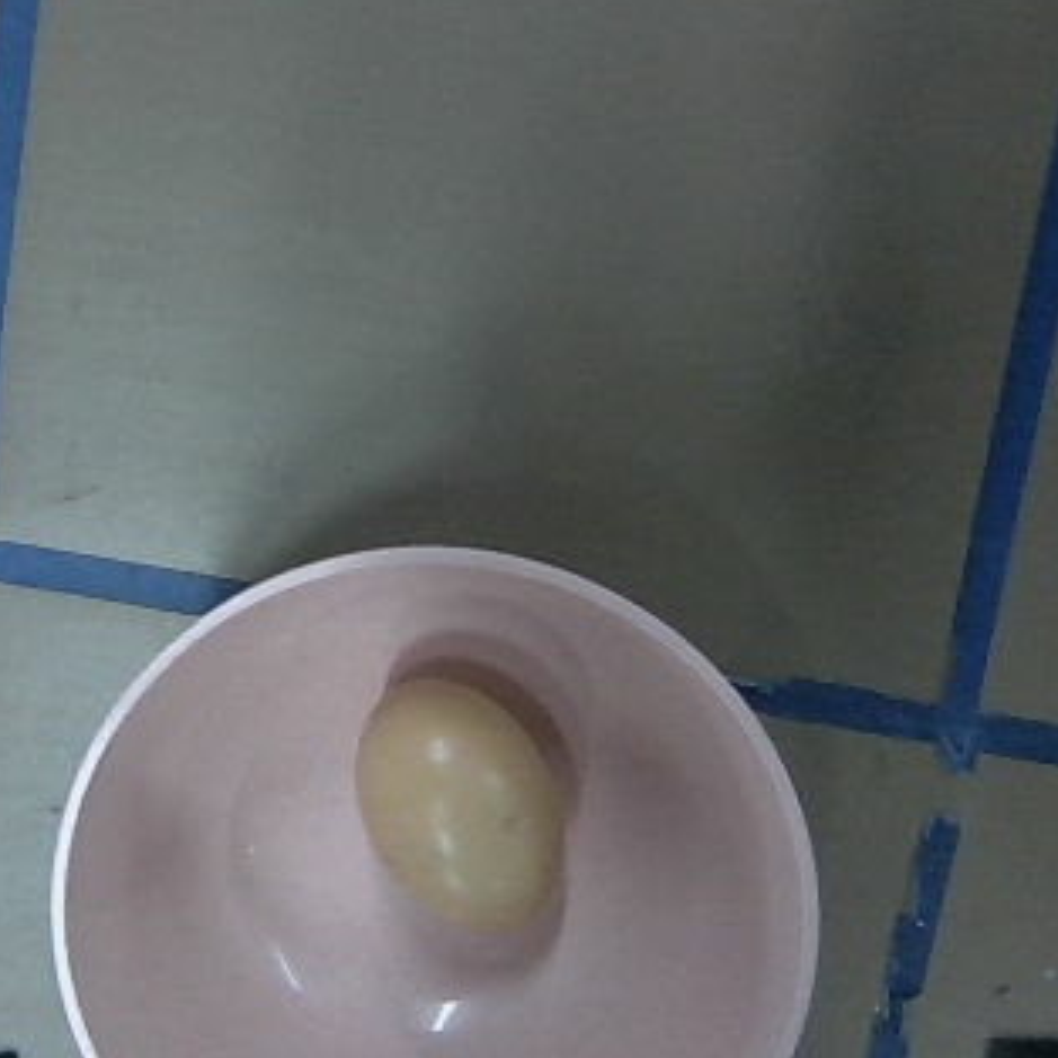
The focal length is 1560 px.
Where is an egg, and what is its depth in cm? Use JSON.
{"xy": [464, 792], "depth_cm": 34.4}
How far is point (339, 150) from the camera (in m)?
0.353
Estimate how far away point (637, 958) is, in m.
0.357
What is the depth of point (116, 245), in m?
0.358
